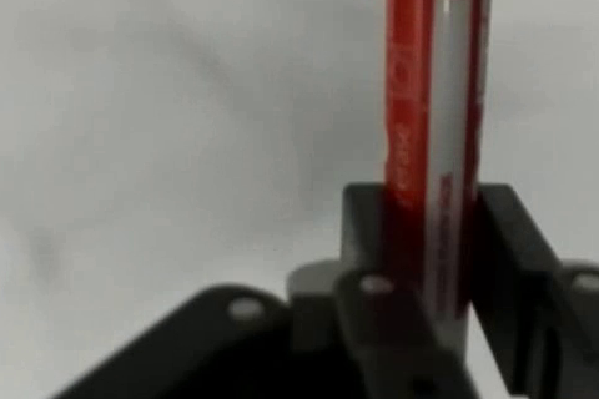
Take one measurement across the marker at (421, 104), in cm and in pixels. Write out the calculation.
True span ≈ 1.6 cm
Endpoints: (385, 102), (482, 108)
Span in pixels = √((482 - 385)² + (108 - 102)²) = 97 px
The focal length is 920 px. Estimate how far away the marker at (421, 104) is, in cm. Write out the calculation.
Depth = focal length × true span / span in pixels = 920 × 1.6 / 97 = 15.2 cm
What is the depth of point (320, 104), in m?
0.29
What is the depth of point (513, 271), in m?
0.14
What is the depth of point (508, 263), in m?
0.14
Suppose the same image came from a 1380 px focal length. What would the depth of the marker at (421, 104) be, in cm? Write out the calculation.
Depth = focal length × true span / span in pixels = 1380 × 1.6 / 97 = 22.8 cm
